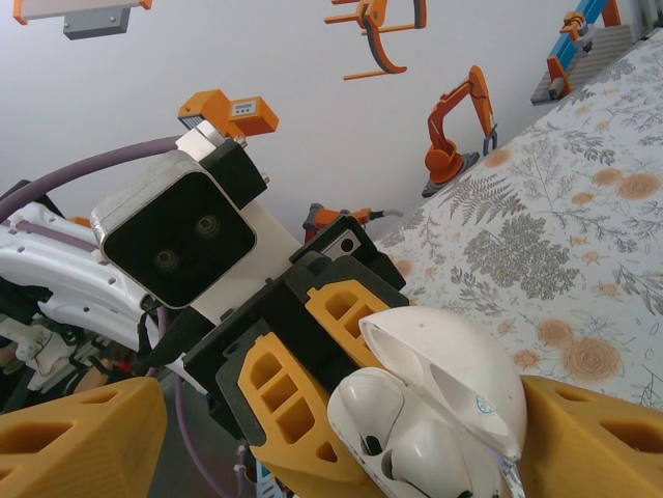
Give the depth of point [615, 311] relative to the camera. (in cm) 38.3 centimeters
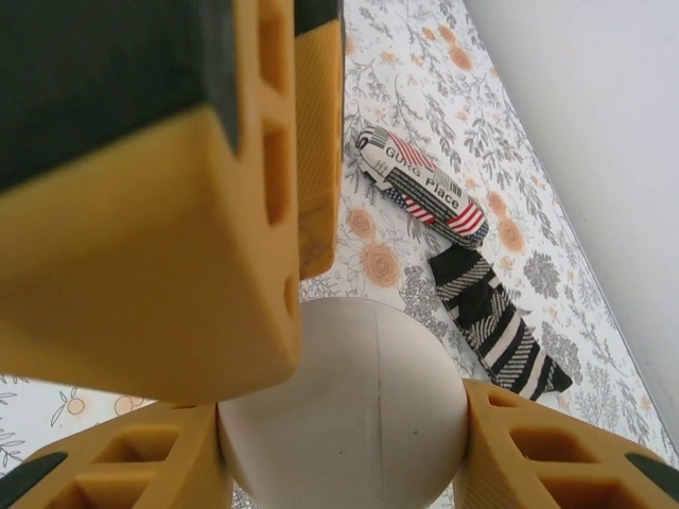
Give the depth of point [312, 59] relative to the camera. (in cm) 8.5 centimeters
